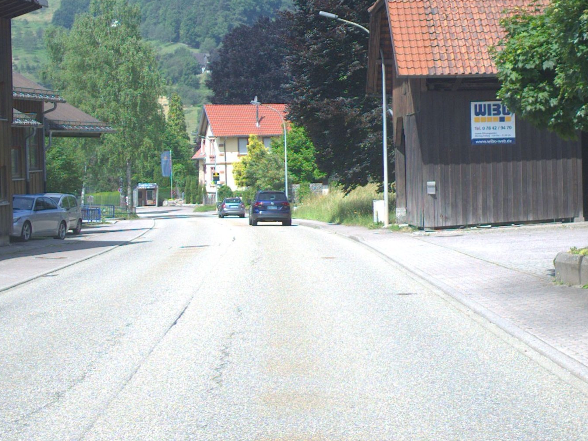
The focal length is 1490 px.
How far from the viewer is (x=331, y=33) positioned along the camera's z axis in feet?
196

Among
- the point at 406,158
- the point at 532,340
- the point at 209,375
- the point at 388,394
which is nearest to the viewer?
the point at 388,394

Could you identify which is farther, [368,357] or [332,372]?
[368,357]

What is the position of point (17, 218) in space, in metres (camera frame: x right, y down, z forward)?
(-7.96, -0.06, 42.93)

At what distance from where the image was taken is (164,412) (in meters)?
10.3

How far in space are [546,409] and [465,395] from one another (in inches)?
32.5

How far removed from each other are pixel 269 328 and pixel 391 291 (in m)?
6.17

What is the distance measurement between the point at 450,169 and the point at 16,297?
75.6ft

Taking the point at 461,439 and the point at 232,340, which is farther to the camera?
the point at 232,340

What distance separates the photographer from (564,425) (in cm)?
969

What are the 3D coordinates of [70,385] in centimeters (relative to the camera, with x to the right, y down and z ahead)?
(-176, 129, 1178)

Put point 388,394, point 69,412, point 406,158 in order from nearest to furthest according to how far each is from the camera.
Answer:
point 69,412, point 388,394, point 406,158

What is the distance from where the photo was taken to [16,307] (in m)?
21.1

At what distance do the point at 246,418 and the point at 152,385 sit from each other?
5.86 feet

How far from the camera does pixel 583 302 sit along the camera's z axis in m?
18.5

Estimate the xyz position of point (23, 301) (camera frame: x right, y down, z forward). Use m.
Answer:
(-4.00, 1.20, 22.10)

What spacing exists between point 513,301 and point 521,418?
963 centimetres

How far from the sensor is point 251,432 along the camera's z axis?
939 cm

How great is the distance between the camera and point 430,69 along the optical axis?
4271cm

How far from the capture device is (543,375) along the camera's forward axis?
484 inches

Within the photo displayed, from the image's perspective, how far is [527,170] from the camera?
144 feet

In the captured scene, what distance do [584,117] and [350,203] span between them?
48.4 metres

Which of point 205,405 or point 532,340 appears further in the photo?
point 532,340
